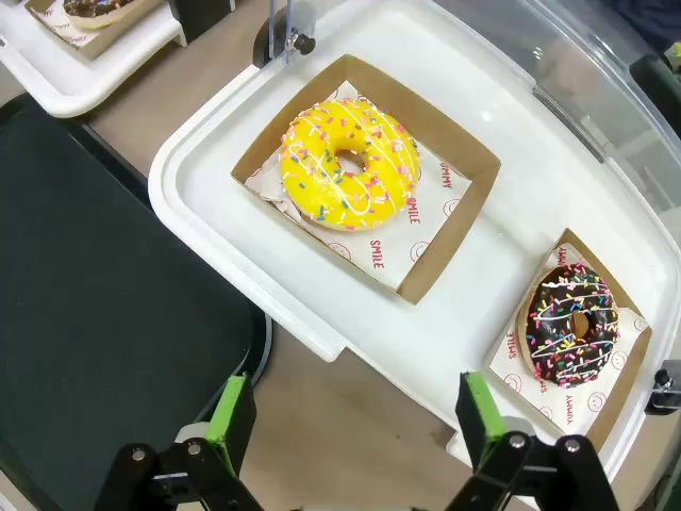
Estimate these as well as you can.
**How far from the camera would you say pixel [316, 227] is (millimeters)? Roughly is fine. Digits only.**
254

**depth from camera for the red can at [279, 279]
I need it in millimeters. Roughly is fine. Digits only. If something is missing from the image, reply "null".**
null

